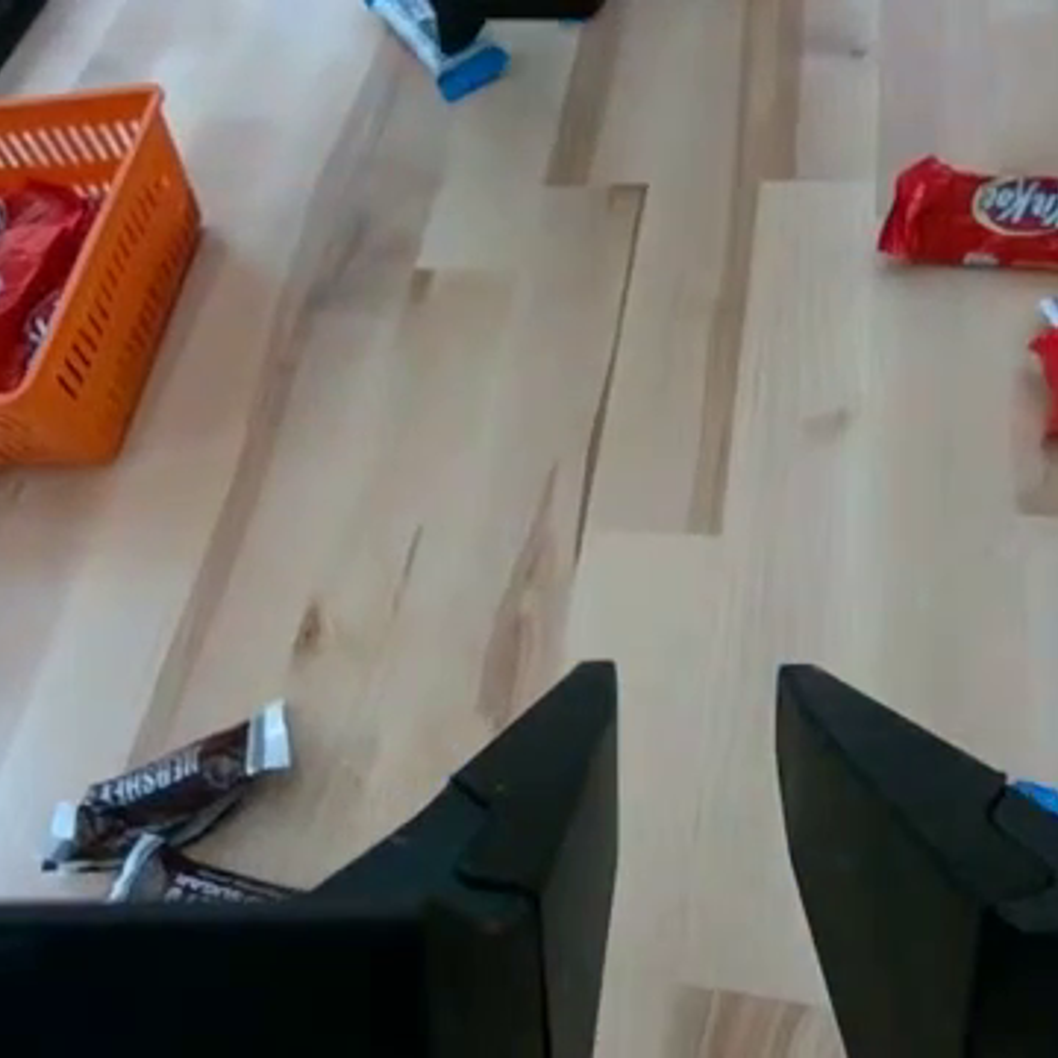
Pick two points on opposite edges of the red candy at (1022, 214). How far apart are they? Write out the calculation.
Real span ≈ 2.9 cm
Edges: (1019, 265), (1025, 177)
Span in pixels = sqrt((1025 - 1019)^2 + (265 - 177)^2) = 88 px
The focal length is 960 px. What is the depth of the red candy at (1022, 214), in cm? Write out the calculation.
Depth = focal length * real span / span in pixels = 960 * 2.9 / 88 = 31.6 cm
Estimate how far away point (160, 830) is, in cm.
26.9
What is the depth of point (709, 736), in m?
0.27
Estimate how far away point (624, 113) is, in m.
0.40
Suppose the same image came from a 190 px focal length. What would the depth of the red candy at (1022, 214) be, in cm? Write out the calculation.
Depth = focal length * real span / span in pixels = 190 * 2.9 / 88 = 6.3 cm
